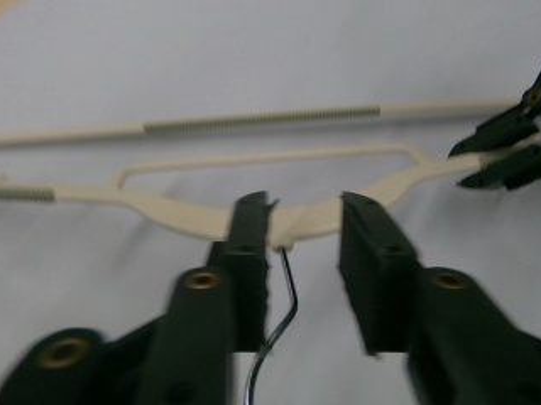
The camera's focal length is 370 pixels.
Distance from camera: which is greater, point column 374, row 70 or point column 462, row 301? point column 374, row 70
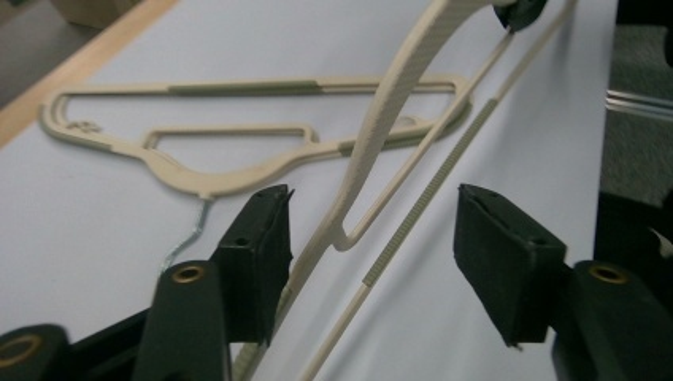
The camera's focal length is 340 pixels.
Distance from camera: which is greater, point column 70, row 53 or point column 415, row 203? point column 70, row 53
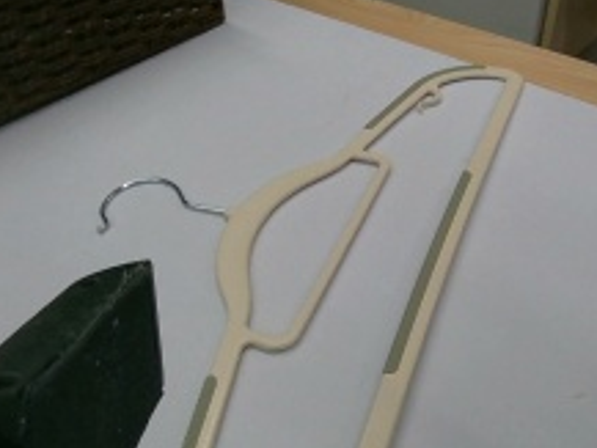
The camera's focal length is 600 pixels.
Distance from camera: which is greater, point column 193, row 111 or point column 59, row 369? point column 193, row 111
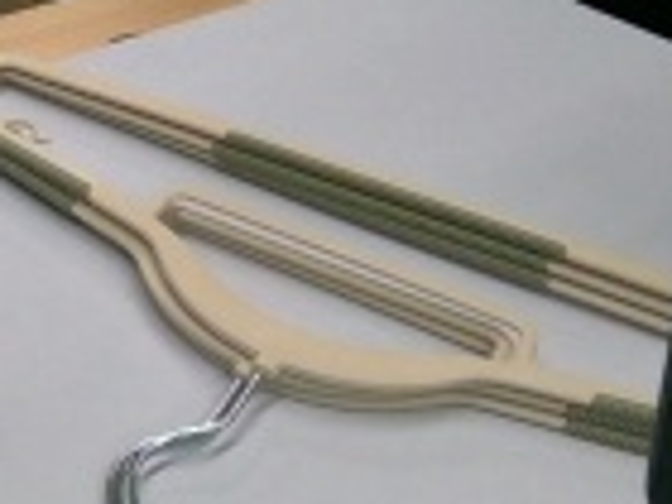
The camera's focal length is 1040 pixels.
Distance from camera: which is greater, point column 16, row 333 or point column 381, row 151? point column 381, row 151
